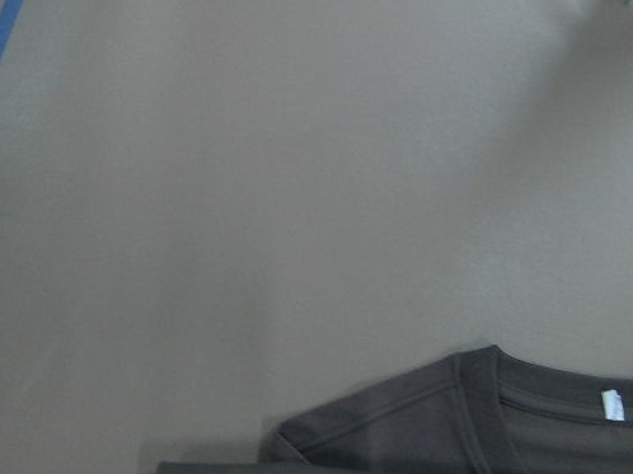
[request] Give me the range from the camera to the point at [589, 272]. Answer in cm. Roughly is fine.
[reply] The point at [589, 272] sits about 32 centimetres away.
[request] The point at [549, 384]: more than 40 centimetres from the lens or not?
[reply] nope
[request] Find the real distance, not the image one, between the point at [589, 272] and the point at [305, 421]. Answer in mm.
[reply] Roughly 174 millimetres in a straight line.
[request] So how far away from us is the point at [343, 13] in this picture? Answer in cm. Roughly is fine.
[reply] Looks like 37 centimetres.
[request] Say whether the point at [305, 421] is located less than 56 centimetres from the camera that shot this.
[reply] yep
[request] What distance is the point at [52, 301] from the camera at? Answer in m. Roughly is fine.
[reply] The camera is 0.27 metres from the point at [52, 301].
